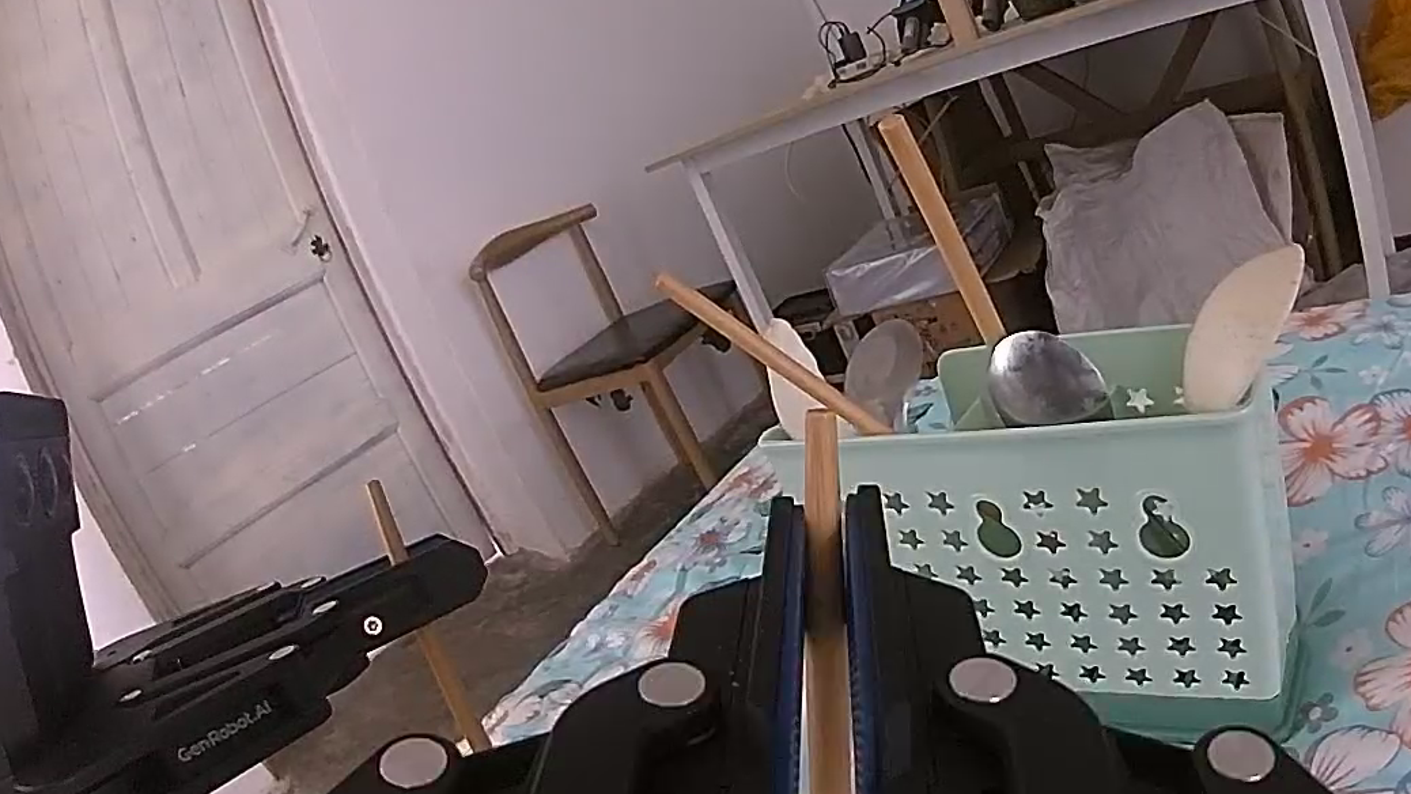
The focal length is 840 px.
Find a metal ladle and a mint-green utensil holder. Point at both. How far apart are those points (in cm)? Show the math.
Metal ladle: pixel (1041, 380), depth ~ 24.0 cm
Mint-green utensil holder: pixel (1124, 558), depth ~ 24.2 cm
Difference in the image plane ~ 6.4 cm
Depth difference = 24.2 - 24.0 = 0.2 cm
Straight-line distance = sqrt(difference in the image plane**2 + depth difference**2) = sqrt(6.4**2 + 0.2**2) = 6.4 cm
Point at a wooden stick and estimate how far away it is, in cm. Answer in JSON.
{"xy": [867, 423], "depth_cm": 28.6}
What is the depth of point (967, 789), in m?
0.064
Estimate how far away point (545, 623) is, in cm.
155.3
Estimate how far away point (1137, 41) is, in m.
1.935
